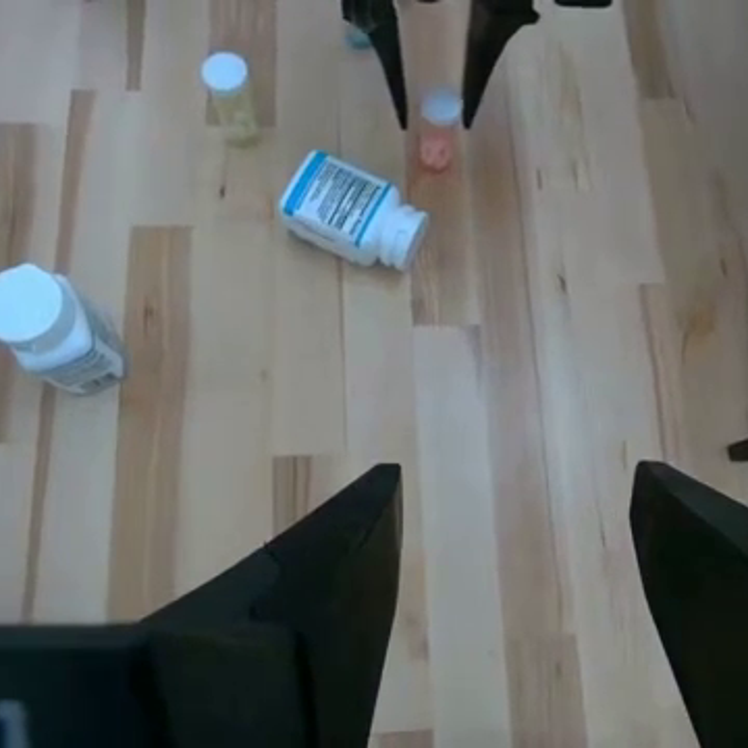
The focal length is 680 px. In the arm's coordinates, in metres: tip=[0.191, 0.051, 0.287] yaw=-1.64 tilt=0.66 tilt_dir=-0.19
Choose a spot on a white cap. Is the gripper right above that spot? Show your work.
White cap: at (25, 308)
Going straight down, the gripper lands at: (430, 558)
Error right in the image ~ -0.204 m
Error up in the image ~ 0.112 m
Image right, in the arm's axes = (cos(yaw), sin(yaw)) = (cos(-1.64), sin(-1.64)) = (-0.069, -0.998)
Image up, in the arm's axes = (-sin(yaw), cos(yaw)) = (0.998, -0.069)
Move = error right * image right + error up * image up = -0.204 * (-0.069, -0.998) + 0.112 * (0.998, -0.069) = (0.126, 0.196) m
Target = tip + move = (0.191, 0.051) + (0.126, 0.196) = (0.317, 0.247) m
Length of the move = sqrt(0.126**2 + 0.196**2) = 0.233 m
Lined up (within 0.02 m)? 0.233 >= 0.02, so no
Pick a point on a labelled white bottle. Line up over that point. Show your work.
Labelled white bottle: at (59, 335)
Going straight down, the gripper lands at: (430, 558)
Error right in the image ~ -0.193 m
Error up in the image ~ 0.103 m
Image right, in the arm's axes = (cos(yaw), sin(yaw)) = (cos(-1.64), sin(-1.64)) = (-0.069, -0.998)
Image up, in the arm's axes = (-sin(yaw), cos(yaw)) = (0.998, -0.069)
Move = error right * image right + error up * image up = -0.193 * (-0.069, -0.998) + 0.103 * (0.998, -0.069) = (0.116, 0.186) m
Target = tip + move = (0.191, 0.051) + (0.116, 0.186) = (0.307, 0.237) m
Length of the move = sqrt(0.116**2 + 0.186**2) = 0.219 m
Already lined up (within 0.02 m)? 0.219 >= 0.02, so no
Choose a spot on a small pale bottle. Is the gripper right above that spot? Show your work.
Small pale bottle: at (225, 71)
Going straight down, the gripper lands at: (430, 558)
Error right in the image ~ -0.130 m
Error up in the image ~ 0.276 m
Image right, in the arm's axes = (cos(yaw), sin(yaw)) = (cos(-1.64), sin(-1.64)) = (-0.069, -0.998)
Image up, in the arm's axes = (-sin(yaw), cos(yaw)) = (0.998, -0.069)
Move = error right * image right + error up * image up = -0.130 * (-0.069, -0.998) + 0.276 * (0.998, -0.069) = (0.284, 0.111) m
Target = tip + move = (0.191, 0.051) + (0.284, 0.111) = (0.475, 0.162) m
Length of the move = sqrt(0.284**2 + 0.111**2) = 0.305 m
Lined up (within 0.02 m)? 0.305 >= 0.02, so no
